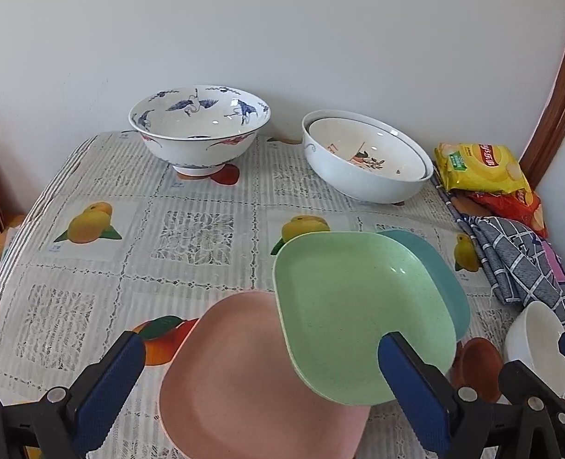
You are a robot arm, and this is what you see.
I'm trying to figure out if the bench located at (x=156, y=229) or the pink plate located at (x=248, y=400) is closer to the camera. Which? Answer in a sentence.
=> The nearer one is the pink plate.
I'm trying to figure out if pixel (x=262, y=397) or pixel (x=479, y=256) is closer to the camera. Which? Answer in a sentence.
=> The nearer one is pixel (x=262, y=397).
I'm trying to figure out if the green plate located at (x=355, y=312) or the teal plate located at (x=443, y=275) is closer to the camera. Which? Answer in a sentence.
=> The nearer one is the green plate.
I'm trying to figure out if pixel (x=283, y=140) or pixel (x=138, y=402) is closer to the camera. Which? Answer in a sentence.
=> The nearer one is pixel (x=138, y=402).
